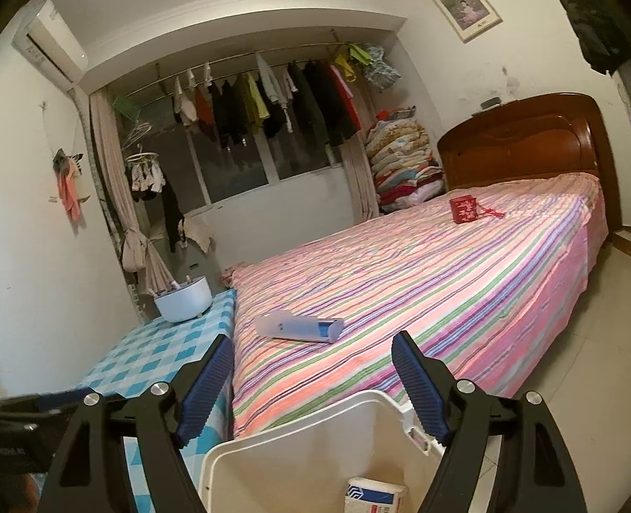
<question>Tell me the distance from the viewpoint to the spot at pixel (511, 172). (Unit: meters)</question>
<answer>Around 1.477 meters.</answer>
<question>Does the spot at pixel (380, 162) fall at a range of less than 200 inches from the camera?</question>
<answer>yes</answer>
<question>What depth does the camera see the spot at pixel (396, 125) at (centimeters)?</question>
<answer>235.7 centimeters from the camera.</answer>
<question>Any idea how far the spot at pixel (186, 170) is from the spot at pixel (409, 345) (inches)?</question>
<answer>Looks like 118.9 inches.</answer>
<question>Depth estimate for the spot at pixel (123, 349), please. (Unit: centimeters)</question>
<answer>Maybe 71.3 centimeters.</answer>
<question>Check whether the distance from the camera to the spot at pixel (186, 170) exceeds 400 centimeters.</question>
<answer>no</answer>
